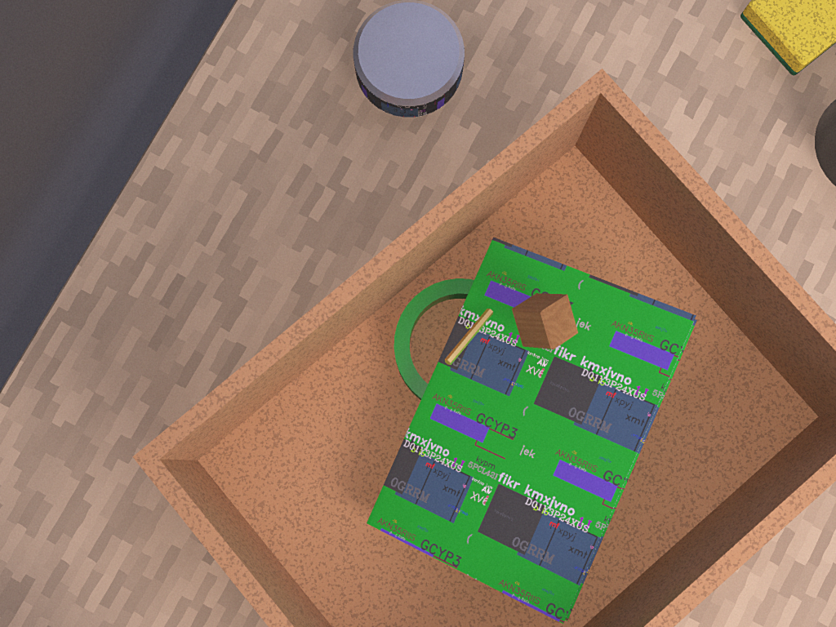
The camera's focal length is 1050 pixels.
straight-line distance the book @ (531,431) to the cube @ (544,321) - 3.3 inches
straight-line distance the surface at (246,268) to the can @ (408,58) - 7.9 inches
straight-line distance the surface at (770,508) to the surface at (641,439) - 3.6 inches
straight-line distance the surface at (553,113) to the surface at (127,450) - 15.7 inches
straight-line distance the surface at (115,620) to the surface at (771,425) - 20.0 inches
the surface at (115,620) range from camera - 30.2 inches
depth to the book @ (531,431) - 28.3 inches
